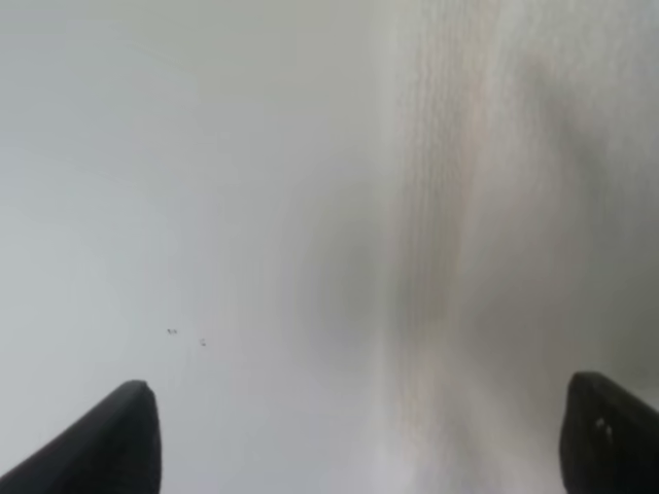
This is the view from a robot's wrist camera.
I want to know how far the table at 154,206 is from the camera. 6.8 inches
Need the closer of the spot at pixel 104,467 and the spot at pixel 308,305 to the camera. The spot at pixel 104,467
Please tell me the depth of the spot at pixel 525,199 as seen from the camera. 6.4 inches
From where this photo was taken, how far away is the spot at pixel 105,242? 6.9 inches
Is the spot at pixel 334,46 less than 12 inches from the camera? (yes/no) Yes
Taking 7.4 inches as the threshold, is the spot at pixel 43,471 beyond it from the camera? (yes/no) No
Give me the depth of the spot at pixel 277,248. 6.7 inches
